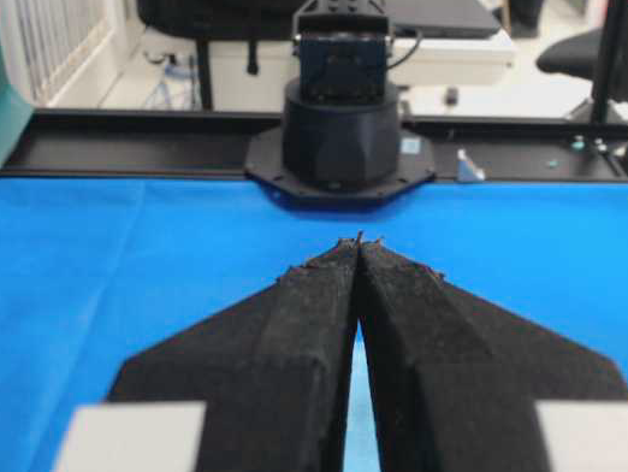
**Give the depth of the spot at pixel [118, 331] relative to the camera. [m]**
0.601 meters from the camera.

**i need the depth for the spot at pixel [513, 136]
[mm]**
930 millimeters from the camera.

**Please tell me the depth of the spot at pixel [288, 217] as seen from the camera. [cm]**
Its depth is about 75.6 centimeters.

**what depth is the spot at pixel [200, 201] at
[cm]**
It's 78.2 centimeters away.

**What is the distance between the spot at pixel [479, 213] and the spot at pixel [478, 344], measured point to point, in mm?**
About 691 millimeters, straight-line.

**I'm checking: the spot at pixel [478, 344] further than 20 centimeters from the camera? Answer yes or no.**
No

